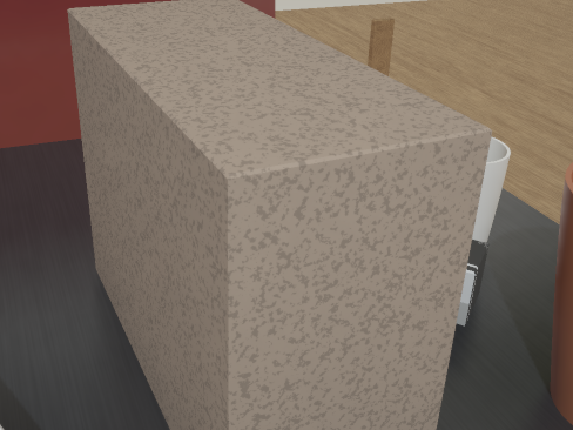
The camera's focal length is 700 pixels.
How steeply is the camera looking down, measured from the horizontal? 29 deg
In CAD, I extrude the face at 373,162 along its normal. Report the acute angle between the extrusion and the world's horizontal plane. 0 deg
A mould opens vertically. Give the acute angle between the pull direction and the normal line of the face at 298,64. 0 deg
